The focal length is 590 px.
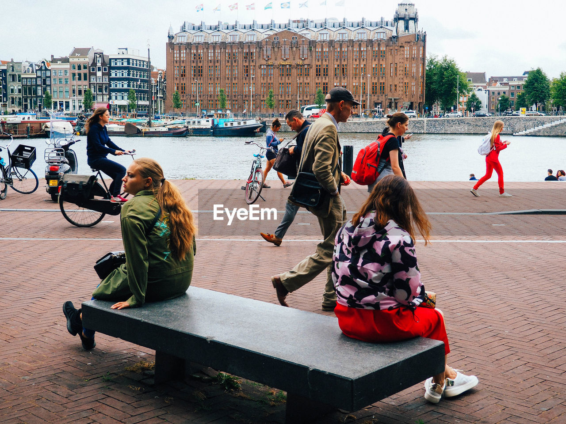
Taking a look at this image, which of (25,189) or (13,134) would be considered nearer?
(25,189)

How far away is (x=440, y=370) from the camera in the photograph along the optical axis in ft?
8.90

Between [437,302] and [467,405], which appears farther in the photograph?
[437,302]

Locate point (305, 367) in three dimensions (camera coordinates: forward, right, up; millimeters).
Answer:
(2396, 91, -630)

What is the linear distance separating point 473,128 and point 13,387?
269ft

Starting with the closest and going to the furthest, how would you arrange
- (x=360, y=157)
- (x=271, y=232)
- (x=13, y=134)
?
1. (x=360, y=157)
2. (x=271, y=232)
3. (x=13, y=134)

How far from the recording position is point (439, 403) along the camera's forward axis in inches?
119

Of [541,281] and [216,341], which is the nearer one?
[216,341]

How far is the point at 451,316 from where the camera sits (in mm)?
4488

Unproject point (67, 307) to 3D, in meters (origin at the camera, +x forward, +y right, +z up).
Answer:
(3.83, -1.40, -0.62)

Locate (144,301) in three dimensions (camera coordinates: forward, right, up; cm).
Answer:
(327, -76, -50)

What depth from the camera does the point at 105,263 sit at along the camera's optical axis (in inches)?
137

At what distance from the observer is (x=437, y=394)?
2986 millimetres

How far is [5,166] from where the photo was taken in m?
12.1

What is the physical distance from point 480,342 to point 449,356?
0.39 meters

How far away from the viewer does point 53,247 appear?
7074mm

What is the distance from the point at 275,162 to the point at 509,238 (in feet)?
12.8

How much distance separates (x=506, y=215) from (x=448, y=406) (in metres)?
7.73

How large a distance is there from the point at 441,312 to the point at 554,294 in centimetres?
273

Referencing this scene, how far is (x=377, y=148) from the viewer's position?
18.9 feet

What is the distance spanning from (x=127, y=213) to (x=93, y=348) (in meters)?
1.13

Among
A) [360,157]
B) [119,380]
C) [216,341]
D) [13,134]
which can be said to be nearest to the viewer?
[216,341]

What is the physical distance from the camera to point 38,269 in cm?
594
